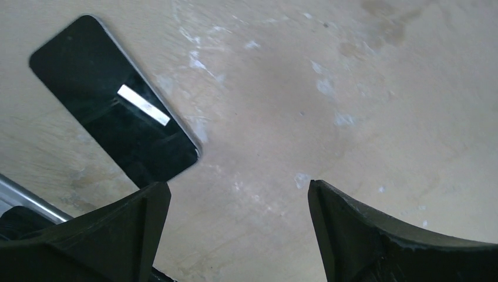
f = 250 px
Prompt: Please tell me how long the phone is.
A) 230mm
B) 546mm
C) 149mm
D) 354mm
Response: C) 149mm

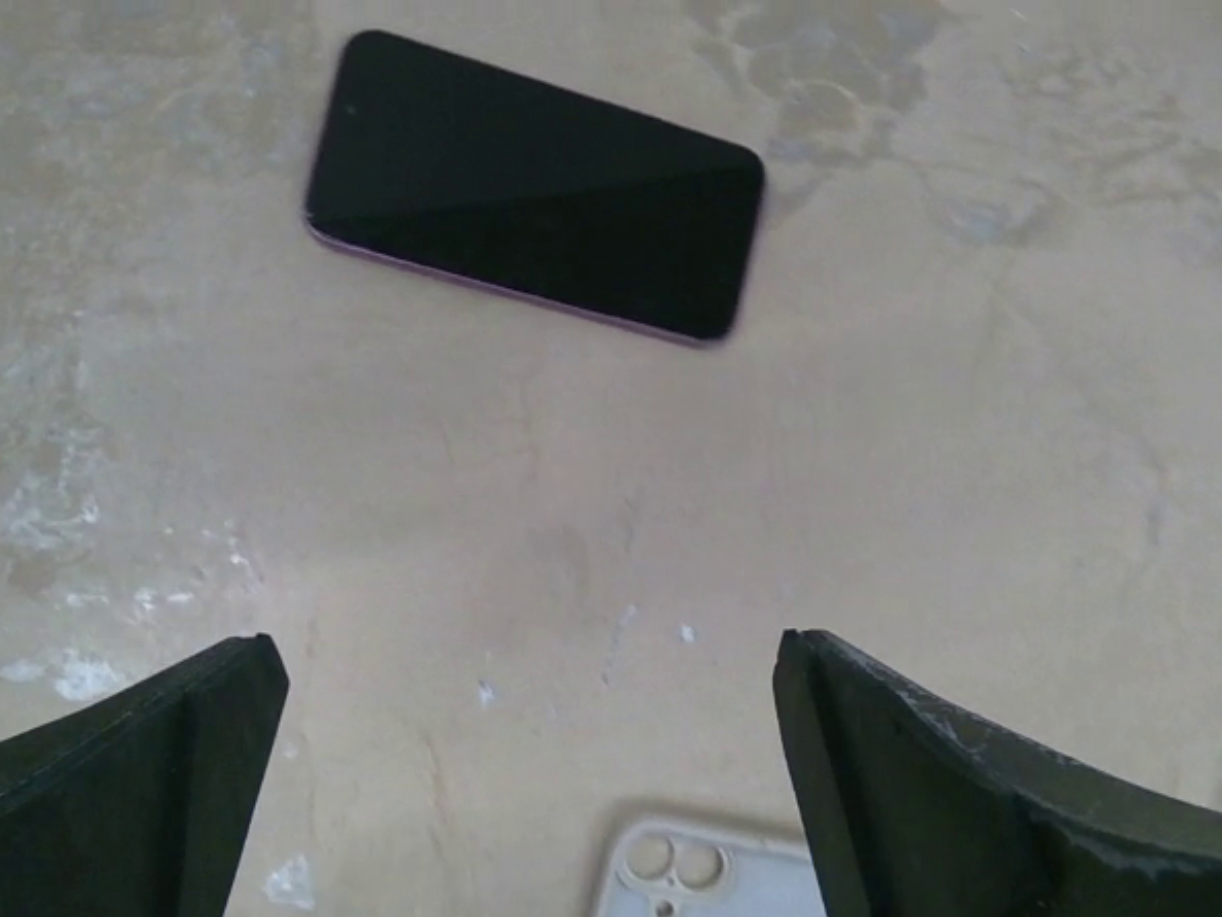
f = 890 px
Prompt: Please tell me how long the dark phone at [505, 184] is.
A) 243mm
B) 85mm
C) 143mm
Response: C) 143mm

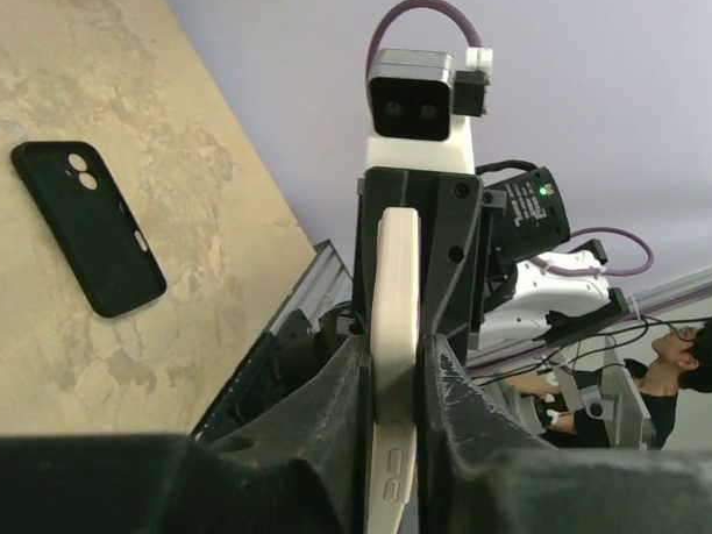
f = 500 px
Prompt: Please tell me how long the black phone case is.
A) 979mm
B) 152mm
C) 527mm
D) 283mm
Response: B) 152mm

